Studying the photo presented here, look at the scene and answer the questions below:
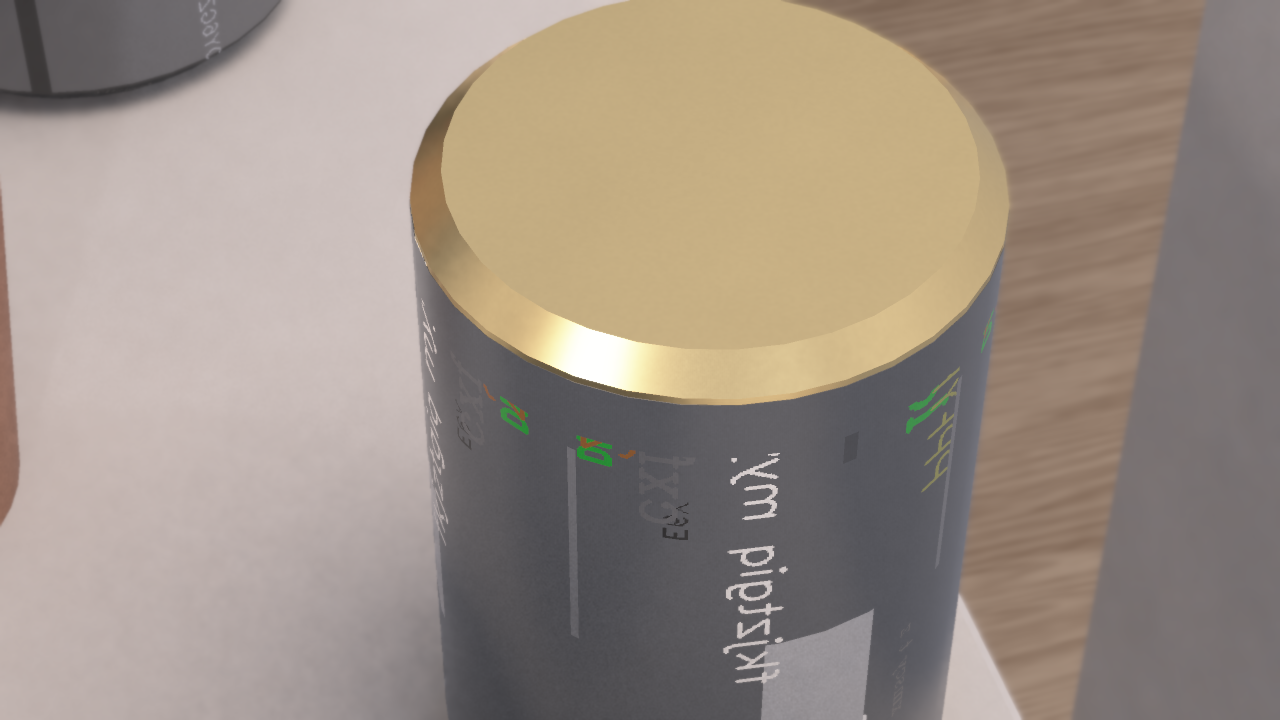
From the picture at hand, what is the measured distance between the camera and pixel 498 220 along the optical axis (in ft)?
1.096

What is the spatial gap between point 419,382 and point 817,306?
15.6 centimetres

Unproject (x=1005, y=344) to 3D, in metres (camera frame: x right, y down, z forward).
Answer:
(0.234, -0.010, 1.788)

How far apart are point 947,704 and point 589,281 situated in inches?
4.89

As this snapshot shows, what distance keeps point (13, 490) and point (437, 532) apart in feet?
0.337

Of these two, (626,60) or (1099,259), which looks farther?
(1099,259)

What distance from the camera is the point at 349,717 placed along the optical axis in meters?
0.419

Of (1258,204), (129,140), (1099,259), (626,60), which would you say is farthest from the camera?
(1099,259)

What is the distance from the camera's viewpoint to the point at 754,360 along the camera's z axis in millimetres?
319

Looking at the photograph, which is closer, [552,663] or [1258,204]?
[552,663]

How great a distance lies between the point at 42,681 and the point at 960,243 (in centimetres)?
17.0

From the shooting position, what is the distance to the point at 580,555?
0.344 m

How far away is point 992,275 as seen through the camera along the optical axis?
13.19 inches

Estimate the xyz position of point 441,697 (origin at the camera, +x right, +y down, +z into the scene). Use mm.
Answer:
(-30, 51, 422)

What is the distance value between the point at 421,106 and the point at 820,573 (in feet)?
0.652

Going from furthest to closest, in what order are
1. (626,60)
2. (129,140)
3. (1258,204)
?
1. (1258,204)
2. (129,140)
3. (626,60)

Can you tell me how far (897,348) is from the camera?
32.4 cm

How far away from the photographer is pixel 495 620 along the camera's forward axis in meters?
0.366

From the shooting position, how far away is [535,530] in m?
0.345

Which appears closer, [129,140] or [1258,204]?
[129,140]

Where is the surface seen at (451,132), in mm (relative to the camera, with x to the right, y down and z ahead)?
(-23, -28, 345)

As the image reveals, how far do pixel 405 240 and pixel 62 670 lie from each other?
0.351 feet

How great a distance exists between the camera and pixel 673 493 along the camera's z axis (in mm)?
331
